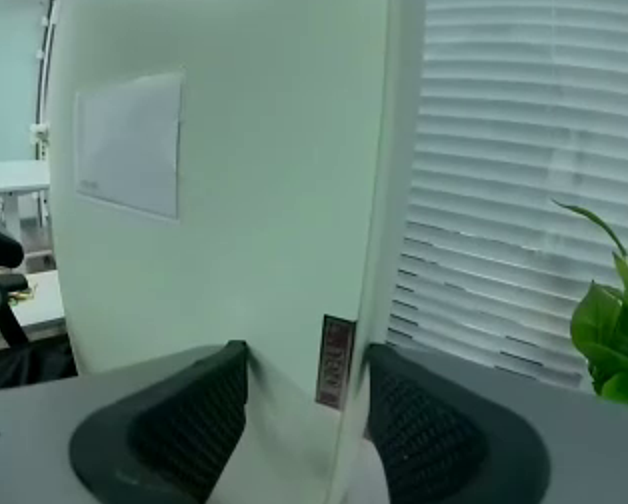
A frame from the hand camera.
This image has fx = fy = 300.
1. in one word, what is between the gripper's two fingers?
panel
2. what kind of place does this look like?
it looks like an indoor room, maybe an office or lab, with blinds and a plant.
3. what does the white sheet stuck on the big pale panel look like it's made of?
it looks like it's made of paper.
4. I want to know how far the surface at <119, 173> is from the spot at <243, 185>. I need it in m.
0.072
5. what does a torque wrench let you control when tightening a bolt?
how much twisting force is applied
